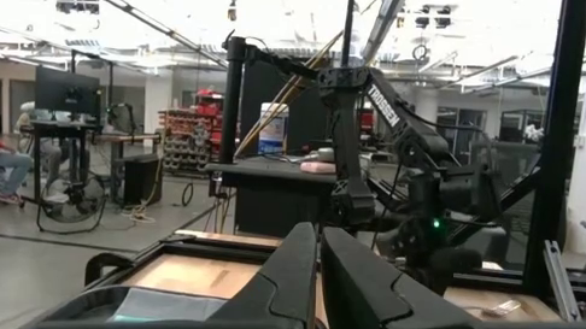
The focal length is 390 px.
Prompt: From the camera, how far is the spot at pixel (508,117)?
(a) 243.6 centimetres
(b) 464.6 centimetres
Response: b

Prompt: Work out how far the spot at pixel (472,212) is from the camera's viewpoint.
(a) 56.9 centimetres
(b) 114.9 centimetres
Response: a

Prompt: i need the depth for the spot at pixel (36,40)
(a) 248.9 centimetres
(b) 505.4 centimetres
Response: b

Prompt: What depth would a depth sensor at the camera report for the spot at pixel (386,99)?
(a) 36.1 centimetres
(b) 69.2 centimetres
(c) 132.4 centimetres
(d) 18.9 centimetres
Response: b

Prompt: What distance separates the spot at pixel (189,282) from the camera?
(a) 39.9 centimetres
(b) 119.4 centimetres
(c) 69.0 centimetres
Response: c

